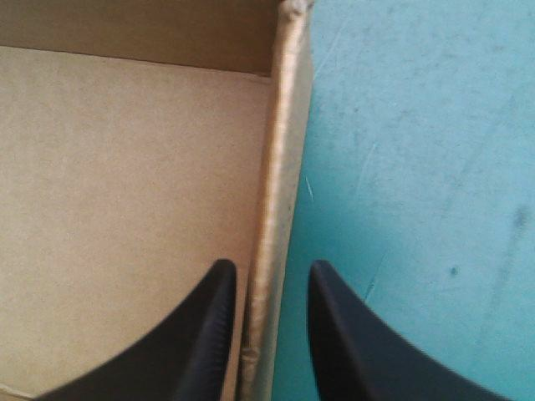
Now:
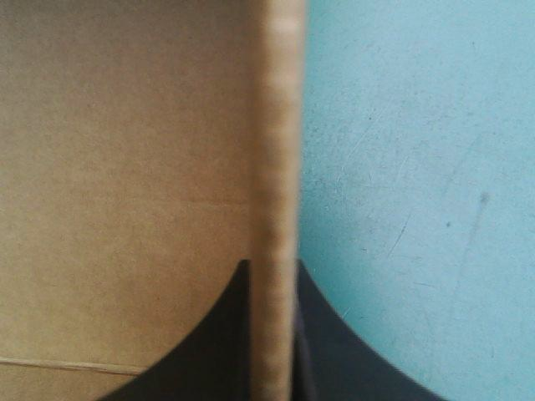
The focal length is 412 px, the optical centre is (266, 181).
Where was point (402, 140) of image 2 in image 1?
[363, 112]
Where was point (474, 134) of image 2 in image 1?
[503, 90]
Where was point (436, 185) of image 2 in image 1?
[430, 199]
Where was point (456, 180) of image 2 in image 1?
[468, 187]
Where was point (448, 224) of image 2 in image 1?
[453, 271]
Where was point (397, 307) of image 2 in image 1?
out of view
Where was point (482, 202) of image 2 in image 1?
[516, 227]
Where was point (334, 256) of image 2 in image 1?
hidden
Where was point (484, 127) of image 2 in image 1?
[522, 75]
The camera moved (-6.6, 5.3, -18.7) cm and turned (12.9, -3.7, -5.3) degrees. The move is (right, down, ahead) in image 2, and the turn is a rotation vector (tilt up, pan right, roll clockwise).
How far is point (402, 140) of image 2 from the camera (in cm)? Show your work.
Same point in image 1: (363, 112)
Lens distortion: small
Without the rotation = (363, 112) rotated by (-12.9, 3.7, 5.3) degrees = (392, 215)
Parallax in y = 215 - 140 = 75 px
Pixels from centre = 215 - 181 = 34 px
Depth = (focal length * move down - pixels from centre * move ahead) / parallax = (412 * 5.3 - 34 * (-18.7)) / 75 = (2183.6 - (-635.8)) / 75 = 2819.4 / 75 = 37.6 cm
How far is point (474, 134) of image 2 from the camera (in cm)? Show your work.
Same point in image 1: (503, 90)
Lens distortion: small
Without the rotation = (503, 90) rotated by (-12.9, 3.7, 5.3) degrees = (538, 206)
Parallax in y = 206 - 134 = 72 px
Pixels from centre = 206 - 181 = 25 px
Depth = (focal length * move down - pixels from centre * move ahead) / parallax = (412 * 5.3 - 25 * (-18.7)) / 72 = (2183.6 - (-467.5)) / 72 = 2651.1 / 72 = 36.8 cm
